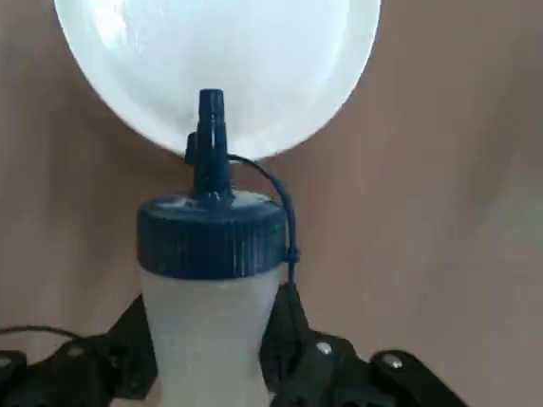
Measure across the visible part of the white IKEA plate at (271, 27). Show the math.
True size: about 17.1 cm
Edges: (73, 55), (369, 55)
Size in the image = 369 - 73 = 296 px
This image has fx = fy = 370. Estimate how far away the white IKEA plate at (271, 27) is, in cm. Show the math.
Distance = focal length * true size / size in the image = 370 * 17.1 / 296 = 21.4 cm
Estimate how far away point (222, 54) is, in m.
0.222
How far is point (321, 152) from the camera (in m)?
0.265
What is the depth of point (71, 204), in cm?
21.5
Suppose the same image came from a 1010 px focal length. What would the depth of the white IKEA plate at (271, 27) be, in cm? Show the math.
Distance = focal length * true size / size in the image = 1010 * 17.1 / 296 = 58.3 cm
